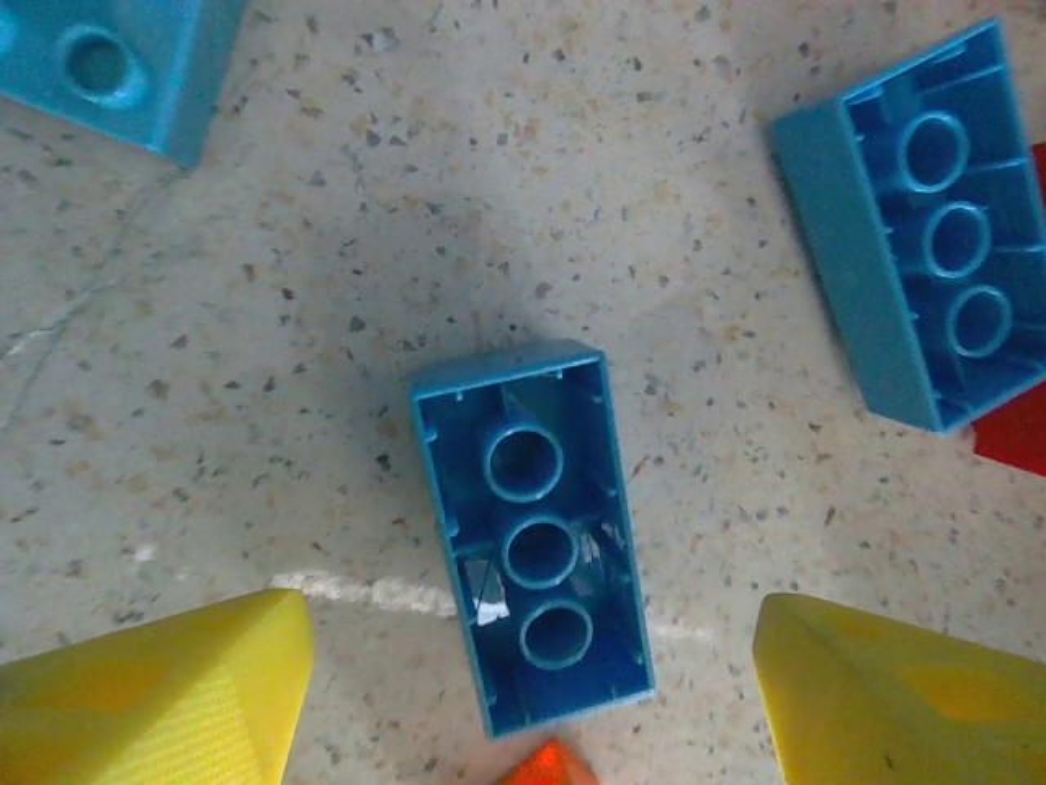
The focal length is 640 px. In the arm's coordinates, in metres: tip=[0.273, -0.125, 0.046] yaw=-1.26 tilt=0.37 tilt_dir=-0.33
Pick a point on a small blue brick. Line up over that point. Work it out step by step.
Small blue brick: pixel (517, 437)
Going straight down, the gripper lands at: (512, 581)
Offset right in the image: about 0.003 m
Offset up in the image: about 0.022 m
Image right, in the arm's axes = (cos(yaw), sin(yaw)) = (cos(-1.26), sin(-1.26)) = (0.306, -0.952)
Image up, in the arm's axes = (-sin(yaw), cos(yaw)) = (0.952, 0.306)
Move = offset right * image right + offset up * image up = 0.003 * (0.306, -0.952) + 0.022 * (0.952, 0.306) = (0.022, 0.004) m
Target = tip + move = (0.273, -0.125) + (0.022, 0.004) = (0.295, -0.121) m
Length of the move = sqrt(0.022^2 + 0.004^2) = 0.022 m
Lined up before the move (within 0.02 m)? 0.022 >= 0.02, so no
